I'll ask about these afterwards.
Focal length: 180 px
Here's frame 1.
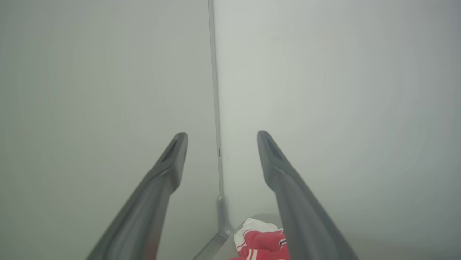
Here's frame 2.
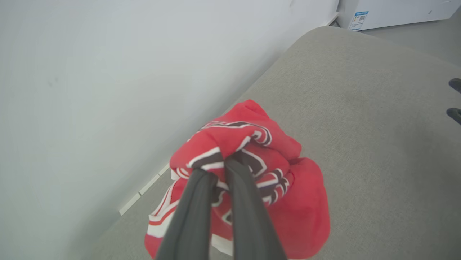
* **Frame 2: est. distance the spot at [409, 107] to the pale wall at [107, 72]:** 695 mm.
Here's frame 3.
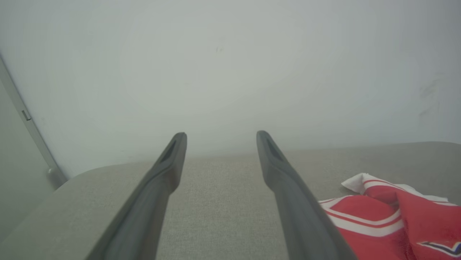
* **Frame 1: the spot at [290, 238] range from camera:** 60 mm.
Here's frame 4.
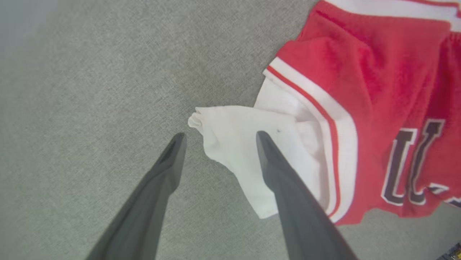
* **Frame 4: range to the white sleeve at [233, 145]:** 131 mm.
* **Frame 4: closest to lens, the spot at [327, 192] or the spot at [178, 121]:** The spot at [327, 192].
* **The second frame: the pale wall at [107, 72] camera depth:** 347 mm.
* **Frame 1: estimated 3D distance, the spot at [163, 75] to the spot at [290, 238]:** 575 mm.
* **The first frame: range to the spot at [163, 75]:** 550 mm.
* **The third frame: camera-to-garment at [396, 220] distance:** 201 mm.
